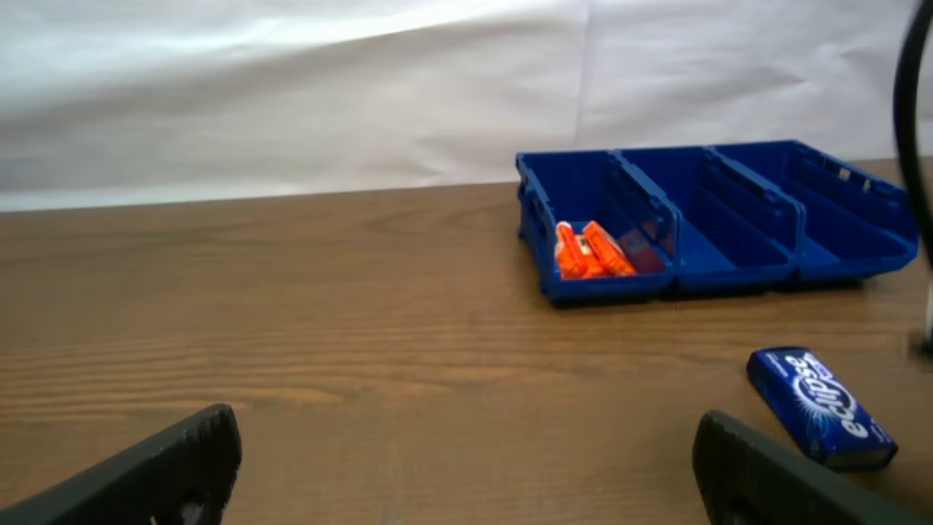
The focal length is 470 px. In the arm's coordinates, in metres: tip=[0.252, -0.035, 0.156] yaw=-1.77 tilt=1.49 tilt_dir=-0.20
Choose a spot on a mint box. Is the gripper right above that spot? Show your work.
Mint box: pixel (820, 406)
Spot straight below the gripper: below the image
Error right in the image ~ 0.202 m
Error up in the image ~ 0.137 m
Image right, in the arm's axes = (cos(yaw), sin(yaw)) = (cos(-1.77), sin(-1.77)) = (-0.198, -0.980)
Image up, in the arm's axes = (-sin(yaw), cos(yaw)) = (0.980, -0.198)
Move = error right * image right + error up * image up = 0.202 * (-0.198, -0.980) + 0.137 * (0.980, -0.198) = (0.094, -0.225) m
New position = tip + move = (0.252, -0.035) + (0.094, -0.225) = (0.346, -0.260) m
Length of the move = sqrt(0.094**2 + (-0.225)**2) = 0.244 m
Lined up (within 0.02 m)? 0.244 >= 0.02, so no
